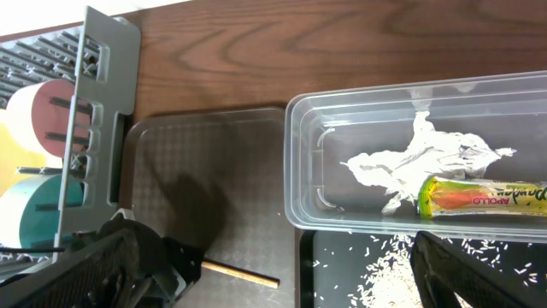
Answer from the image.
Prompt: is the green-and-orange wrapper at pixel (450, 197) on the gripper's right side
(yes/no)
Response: Yes

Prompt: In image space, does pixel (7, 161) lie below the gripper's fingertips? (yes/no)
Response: No.

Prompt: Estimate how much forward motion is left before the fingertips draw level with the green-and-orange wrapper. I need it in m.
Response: Approximately 0.171 m.

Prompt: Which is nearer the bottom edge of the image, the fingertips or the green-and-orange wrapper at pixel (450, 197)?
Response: The fingertips.

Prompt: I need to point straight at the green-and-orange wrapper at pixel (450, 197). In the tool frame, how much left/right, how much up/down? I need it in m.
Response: Right 0.186 m / down 0.090 m.

